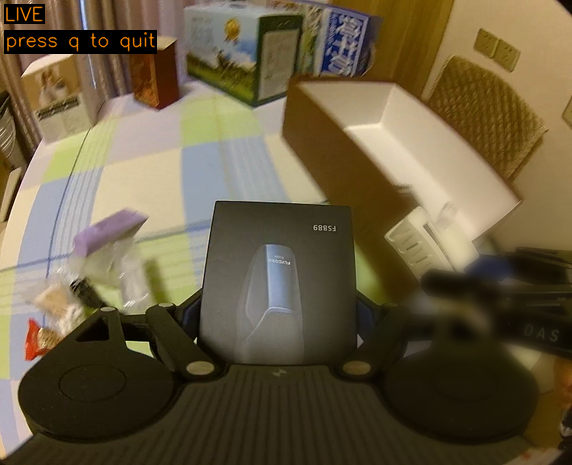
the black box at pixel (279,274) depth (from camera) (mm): 129
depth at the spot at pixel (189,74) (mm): 580
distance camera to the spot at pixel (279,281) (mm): 127
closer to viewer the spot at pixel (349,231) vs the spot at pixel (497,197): spot at pixel (349,231)
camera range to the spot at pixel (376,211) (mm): 274
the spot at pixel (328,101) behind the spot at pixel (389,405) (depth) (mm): 380
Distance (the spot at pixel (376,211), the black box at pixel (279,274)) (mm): 184
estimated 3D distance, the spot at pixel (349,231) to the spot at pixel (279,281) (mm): 47
